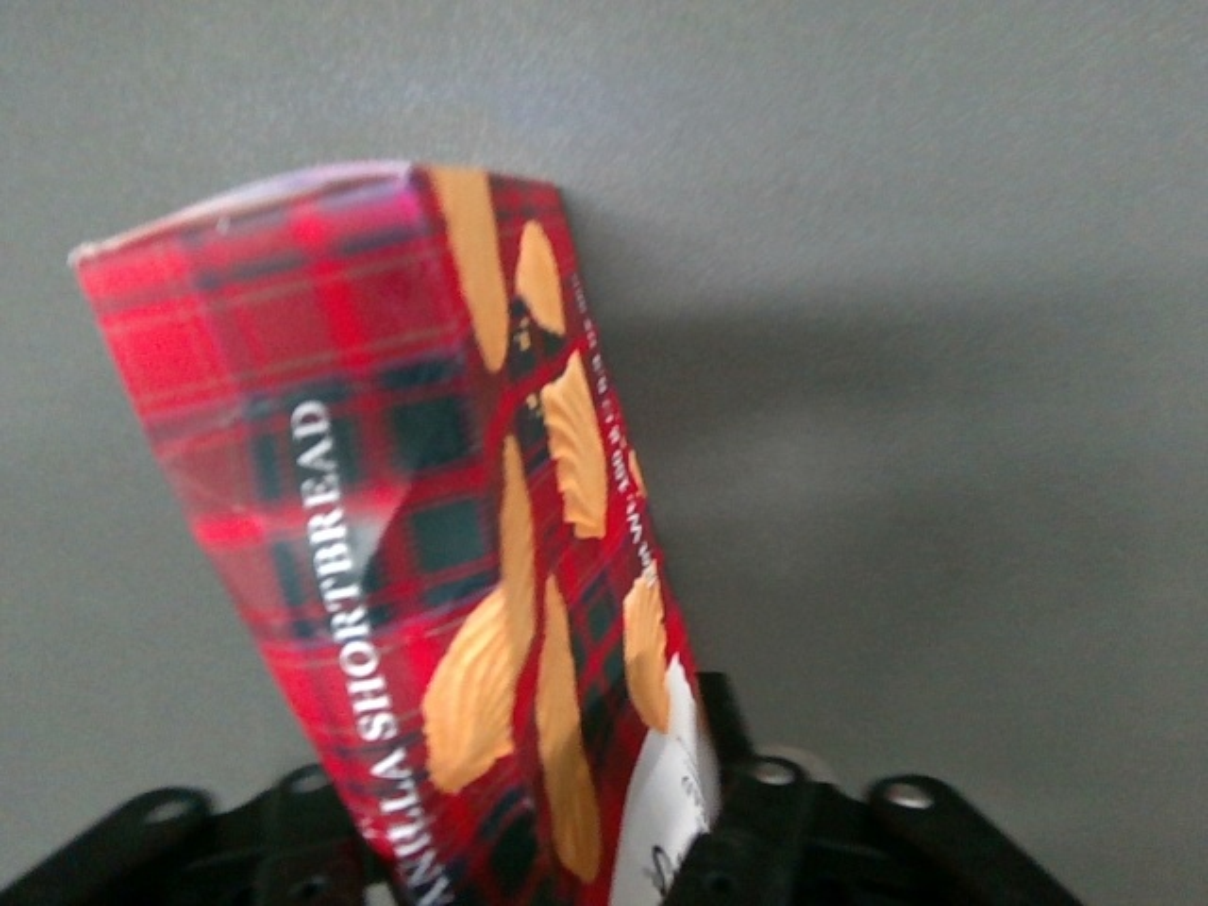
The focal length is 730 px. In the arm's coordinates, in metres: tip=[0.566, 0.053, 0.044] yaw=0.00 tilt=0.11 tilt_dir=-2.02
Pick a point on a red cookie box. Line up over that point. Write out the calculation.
Red cookie box: pixel (414, 491)
Where the gripper would land: (567, 636)
Error right in the picture ≈ -0.007 m
Error up in the picture ≈ 0.069 m
Picture right, in the arm's axes = (cos(yaw), sin(yaw)) = (cos(0.00), sin(0.00)) = (1.000, 0.000)
Picture up, in the arm's axes = (-sin(yaw), cos(yaw)) = (0.000, 1.000)
Move = error right × picture right + error up × picture up = -0.007 × (1.000, 0.000) + 0.069 × (0.000, 1.000) = (-0.007, 0.069) m
New position = tip + move = (0.566, 0.053) + (-0.007, 0.069) = (0.559, 0.122) m
Length of the move = √((-0.007)² + 0.069²) = 0.069 m
Lined up before moving (within 0.02 m)? 0.069 ≥ 0.02, so no
